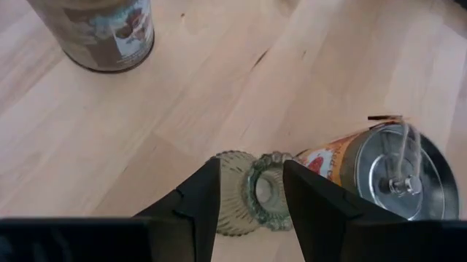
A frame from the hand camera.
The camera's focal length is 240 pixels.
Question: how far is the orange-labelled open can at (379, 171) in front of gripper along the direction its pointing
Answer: about 2.0 cm

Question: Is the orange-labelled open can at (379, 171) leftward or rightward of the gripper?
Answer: right

